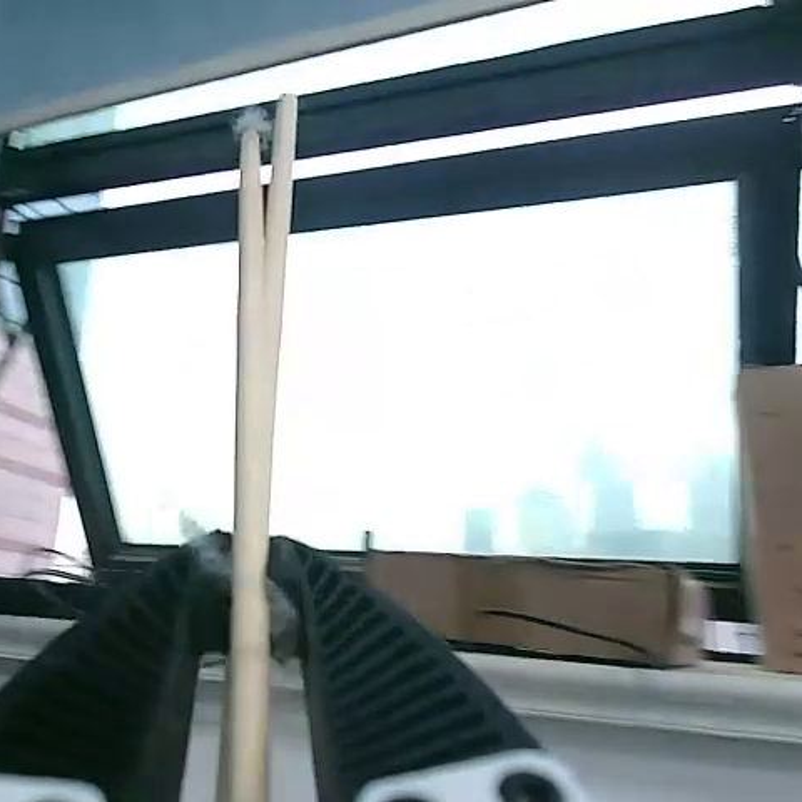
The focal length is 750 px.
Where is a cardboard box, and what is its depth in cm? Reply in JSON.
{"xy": [535, 604], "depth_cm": 44.6}
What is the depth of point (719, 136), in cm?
67.5
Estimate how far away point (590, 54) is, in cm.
70.4
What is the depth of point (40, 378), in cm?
94.4
